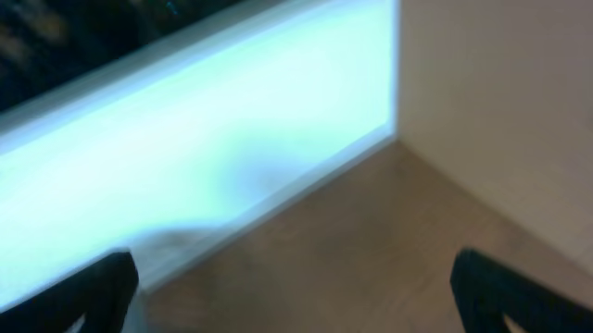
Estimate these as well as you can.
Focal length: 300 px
Query: What's the distance from my viewpoint to the spot at (233, 198)?
Result: 60.2cm
Query: Which one is deeper in the image, the spot at (64, 203) or the spot at (159, 316)?
Result: The spot at (159, 316)
Query: Between the spot at (159, 316) and the spot at (233, 198), how far is it?
Result: 27.1cm
Query: the depth at the spot at (290, 66)?
Result: 49.5cm
Query: does the spot at (45, 137) sit closer to the lens than the spot at (209, 318) does
Return a boolean.
Result: True
Query: Depth to the spot at (205, 281), please.
Result: 61.2cm
Query: What's the straight distance from the spot at (205, 281) over to the spot at (290, 66)?
Result: 45.4cm
